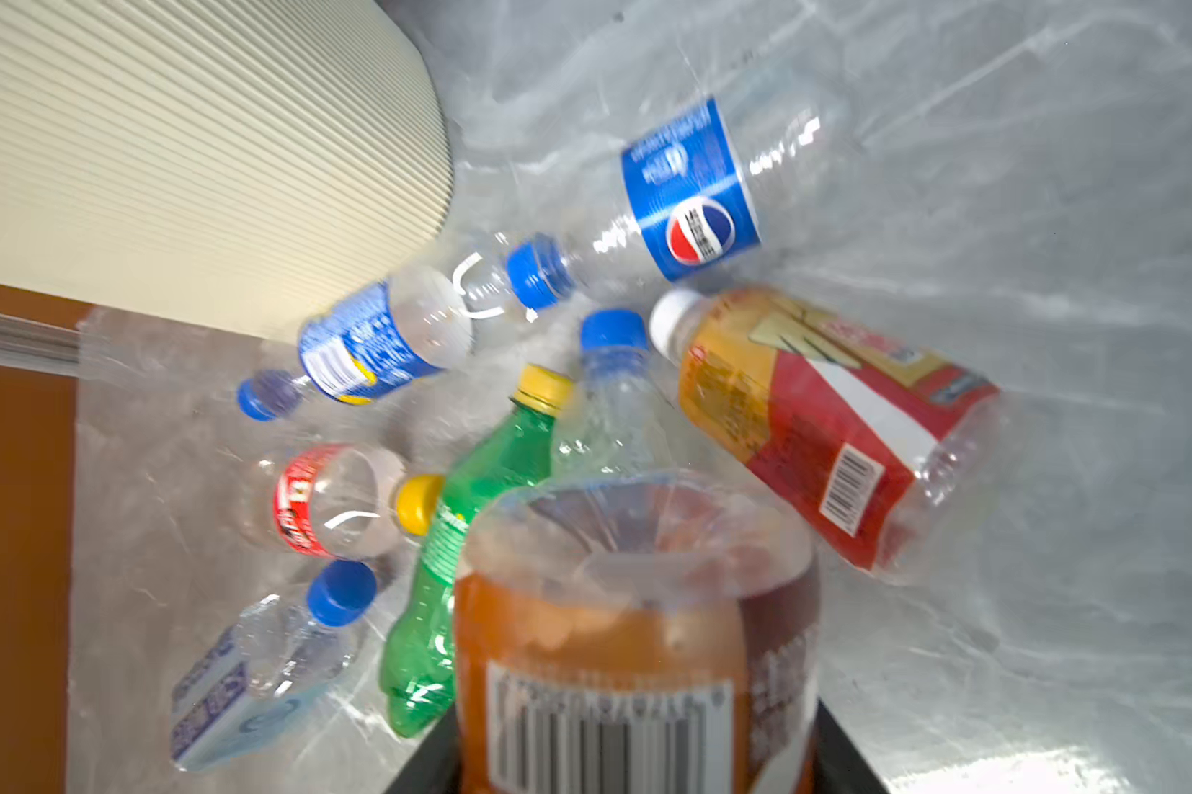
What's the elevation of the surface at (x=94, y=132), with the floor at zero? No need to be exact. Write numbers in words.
Fifteen centimetres
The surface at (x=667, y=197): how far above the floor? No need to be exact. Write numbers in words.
Five centimetres
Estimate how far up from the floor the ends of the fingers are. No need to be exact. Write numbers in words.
Twelve centimetres
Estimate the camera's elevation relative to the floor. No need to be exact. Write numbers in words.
Twenty-one centimetres
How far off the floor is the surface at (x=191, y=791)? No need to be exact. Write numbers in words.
Zero centimetres
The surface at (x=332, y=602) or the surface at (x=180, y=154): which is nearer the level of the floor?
The surface at (x=332, y=602)
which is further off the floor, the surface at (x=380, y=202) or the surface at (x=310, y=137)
The surface at (x=310, y=137)
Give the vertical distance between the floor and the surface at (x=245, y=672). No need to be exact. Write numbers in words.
Five centimetres
